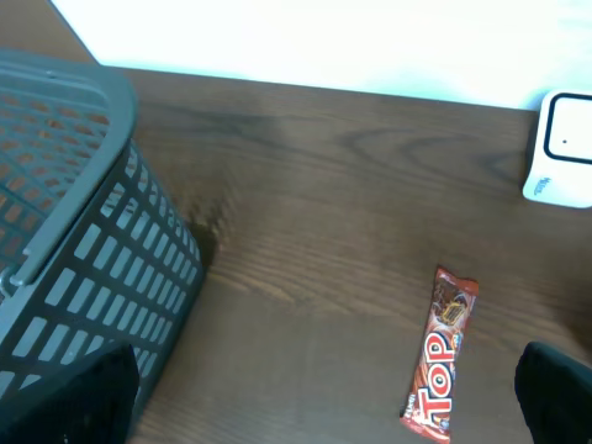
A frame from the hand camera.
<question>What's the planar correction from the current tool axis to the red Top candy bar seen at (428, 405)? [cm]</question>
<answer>Move 10.9 cm to the right and 27.9 cm down.</answer>
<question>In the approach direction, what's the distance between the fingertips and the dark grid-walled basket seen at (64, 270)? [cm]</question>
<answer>Approximately 16.3 cm.</answer>
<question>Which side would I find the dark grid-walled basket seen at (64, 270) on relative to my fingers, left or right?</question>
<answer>Pretty sure it's left.</answer>
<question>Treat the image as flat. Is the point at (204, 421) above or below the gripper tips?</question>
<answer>The point at (204, 421) appears below the gripper tips in the image.</answer>
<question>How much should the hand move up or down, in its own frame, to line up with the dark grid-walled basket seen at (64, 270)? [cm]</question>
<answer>It's 8.0 cm down in the gripper's frame.</answer>
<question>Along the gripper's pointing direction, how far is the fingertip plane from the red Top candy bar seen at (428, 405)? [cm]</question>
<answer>21.7 cm along the approach axis.</answer>
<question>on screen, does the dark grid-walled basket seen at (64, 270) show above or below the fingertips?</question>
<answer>In the photo, the dark grid-walled basket seen at (64, 270) is above the fingertips.</answer>
